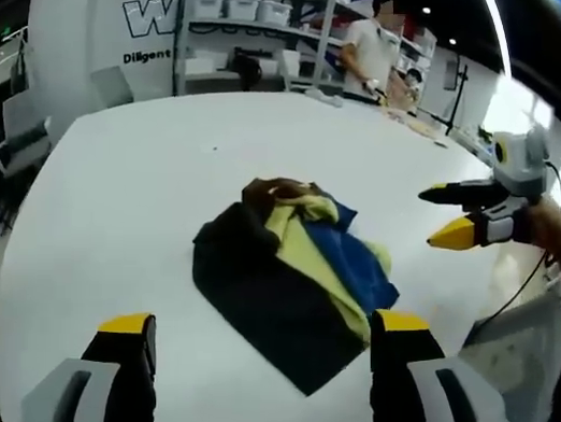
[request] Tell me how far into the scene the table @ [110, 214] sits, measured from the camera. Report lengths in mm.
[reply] roughly 289 mm
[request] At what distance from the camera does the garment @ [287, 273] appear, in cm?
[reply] roughly 26.1 cm
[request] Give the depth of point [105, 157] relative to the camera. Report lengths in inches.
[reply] roughly 16.1 in
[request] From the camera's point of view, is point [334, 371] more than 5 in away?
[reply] yes
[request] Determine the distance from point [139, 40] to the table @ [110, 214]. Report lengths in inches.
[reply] roughly 97.8 in
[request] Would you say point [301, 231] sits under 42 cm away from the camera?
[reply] yes
